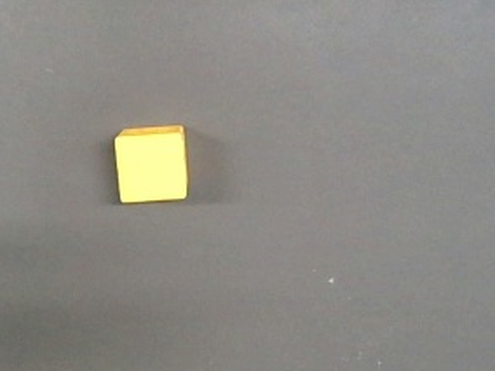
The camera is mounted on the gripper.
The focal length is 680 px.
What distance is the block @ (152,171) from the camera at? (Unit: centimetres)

About 50.5 cm

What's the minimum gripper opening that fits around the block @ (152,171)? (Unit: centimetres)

About 5.1 cm

